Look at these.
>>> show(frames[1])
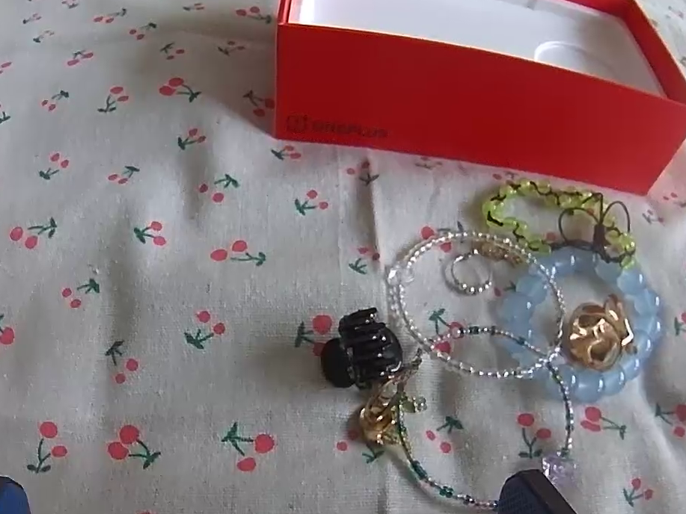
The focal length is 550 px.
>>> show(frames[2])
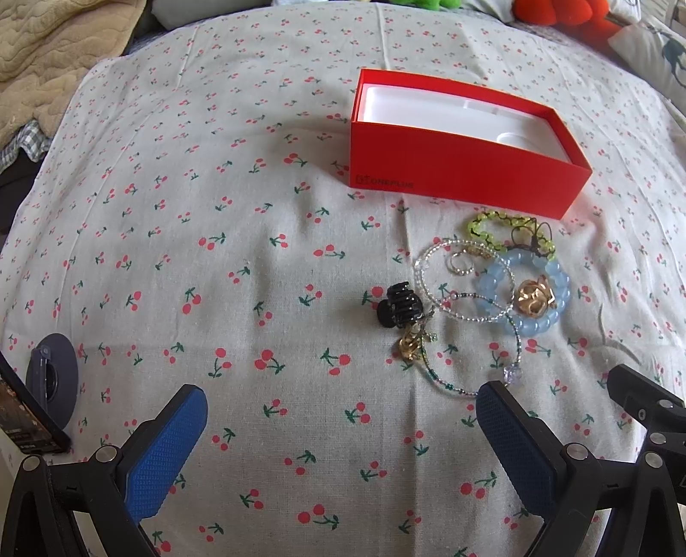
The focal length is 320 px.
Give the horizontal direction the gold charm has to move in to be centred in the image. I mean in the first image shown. Left.
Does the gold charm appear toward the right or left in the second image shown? Right.
